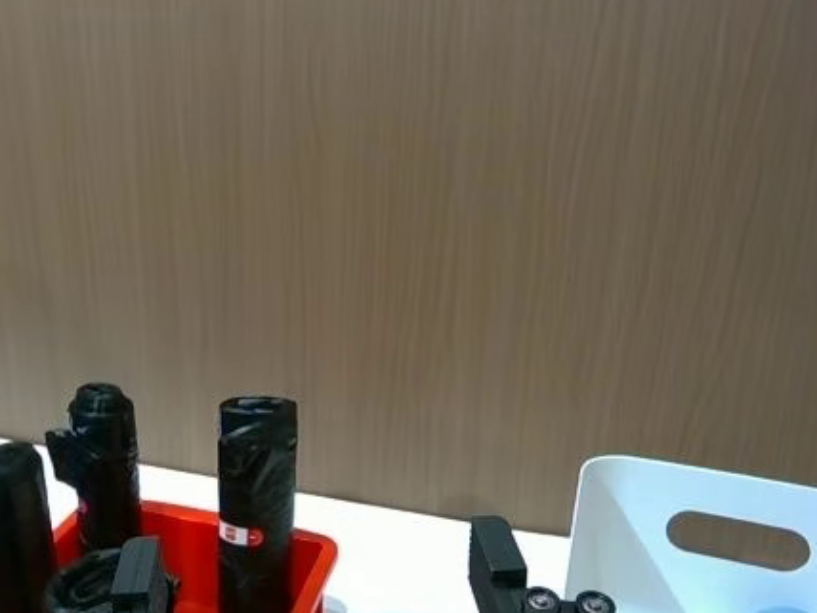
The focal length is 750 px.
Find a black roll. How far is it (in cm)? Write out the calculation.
Position in the image: (258, 432)
Edges: (220, 534), (289, 534)
Span in the image = 289 - 220 = 69 px
Actual span ≈ 4.0 cm
Depth = focal length · actual span / span in the image = 750 · 4.0 / 69 = 43.5 cm
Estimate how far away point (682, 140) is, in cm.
48.3
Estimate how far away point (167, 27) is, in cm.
57.1
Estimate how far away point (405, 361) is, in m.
0.592
